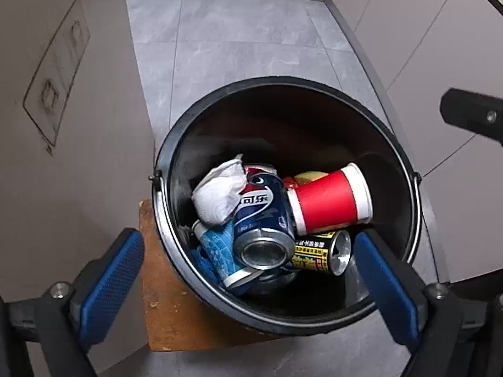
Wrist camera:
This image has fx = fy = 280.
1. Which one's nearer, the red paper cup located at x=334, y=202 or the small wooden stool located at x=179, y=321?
The red paper cup.
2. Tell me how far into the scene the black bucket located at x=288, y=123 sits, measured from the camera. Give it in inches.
12.6 in.
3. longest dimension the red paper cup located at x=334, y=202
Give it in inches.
3.2 in.
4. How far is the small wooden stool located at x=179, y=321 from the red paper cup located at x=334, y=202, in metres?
0.282 m.
